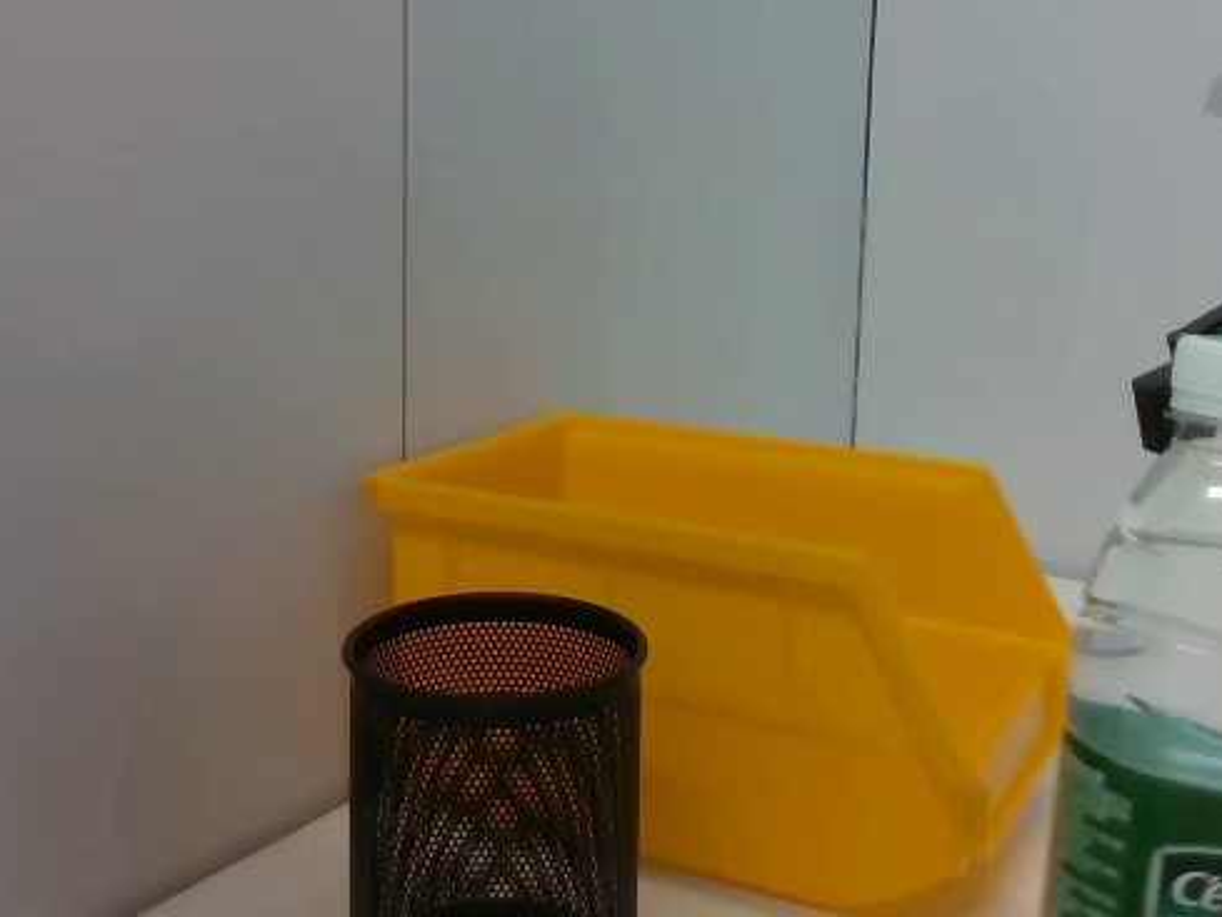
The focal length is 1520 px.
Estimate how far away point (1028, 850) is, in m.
0.528
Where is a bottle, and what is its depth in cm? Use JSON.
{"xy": [1205, 720], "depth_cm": 34.2}
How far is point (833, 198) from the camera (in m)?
0.867
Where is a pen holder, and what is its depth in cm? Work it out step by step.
Pixel: (493, 755)
Edge pixels: (351, 754), (638, 754)
Span in the image = 638 - 351 = 287 px
Real span ≈ 7.6 cm
Depth = focal length × real span / span in the image = 1520 × 7.6 / 287 = 40.3 cm
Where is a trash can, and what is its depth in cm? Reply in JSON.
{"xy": [770, 720], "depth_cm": 47.2}
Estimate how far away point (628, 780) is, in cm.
40.9
